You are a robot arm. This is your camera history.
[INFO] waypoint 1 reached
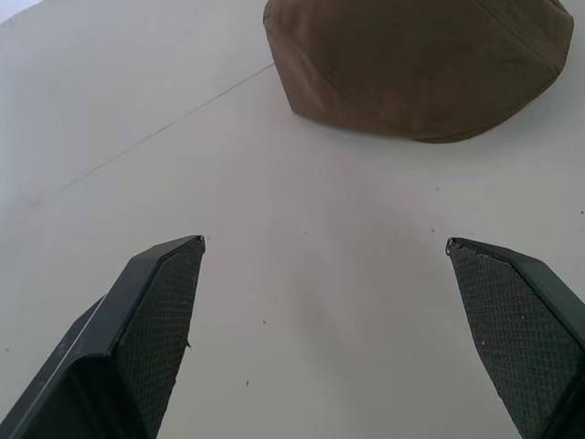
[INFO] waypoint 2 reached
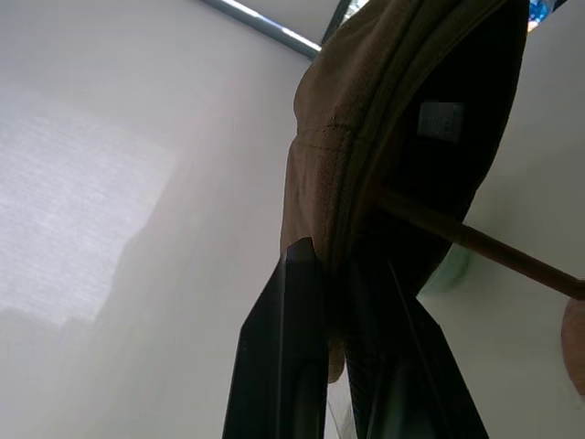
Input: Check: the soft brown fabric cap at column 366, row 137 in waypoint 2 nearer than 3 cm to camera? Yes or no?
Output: No.
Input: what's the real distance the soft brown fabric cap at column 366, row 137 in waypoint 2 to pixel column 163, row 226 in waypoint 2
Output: The soft brown fabric cap at column 366, row 137 in waypoint 2 and pixel column 163, row 226 in waypoint 2 are 66 cm apart.
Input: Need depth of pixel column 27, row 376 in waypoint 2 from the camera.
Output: The distance from the camera to pixel column 27, row 376 in waypoint 2 is 59 cm.
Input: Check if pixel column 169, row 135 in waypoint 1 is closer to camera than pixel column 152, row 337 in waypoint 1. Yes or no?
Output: No.
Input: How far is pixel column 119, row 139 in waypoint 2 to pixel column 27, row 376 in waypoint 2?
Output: Going straight from pixel column 119, row 139 in waypoint 2 to pixel column 27, row 376 in waypoint 2 covers 44 cm.
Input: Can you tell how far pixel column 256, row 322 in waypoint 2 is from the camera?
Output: Measured from the camera, pixel column 256, row 322 in waypoint 2 is 7 cm away.
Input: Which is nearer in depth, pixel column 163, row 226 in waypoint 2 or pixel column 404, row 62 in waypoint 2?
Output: Between pixel column 404, row 62 in waypoint 2 and pixel column 163, row 226 in waypoint 2, the nearer to the camera turns out to be pixel column 404, row 62 in waypoint 2.
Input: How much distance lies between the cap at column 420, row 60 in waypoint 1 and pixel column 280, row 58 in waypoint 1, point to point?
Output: Between the cap at column 420, row 60 in waypoint 1 and pixel column 280, row 58 in waypoint 1, the distance is 11 cm.
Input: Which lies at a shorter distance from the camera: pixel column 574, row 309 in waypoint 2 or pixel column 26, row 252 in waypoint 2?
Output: Pixel column 574, row 309 in waypoint 2 and pixel column 26, row 252 in waypoint 2 differ in depth, and the closer of them is pixel column 574, row 309 in waypoint 2.
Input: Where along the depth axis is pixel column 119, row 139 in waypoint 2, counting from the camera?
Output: The camera is separated from pixel column 119, row 139 in waypoint 2 by 69 cm.
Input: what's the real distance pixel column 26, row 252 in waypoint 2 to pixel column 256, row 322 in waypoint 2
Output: Straight-line distance, pixel column 26, row 252 in waypoint 2 to pixel column 256, row 322 in waypoint 2: 72 cm.
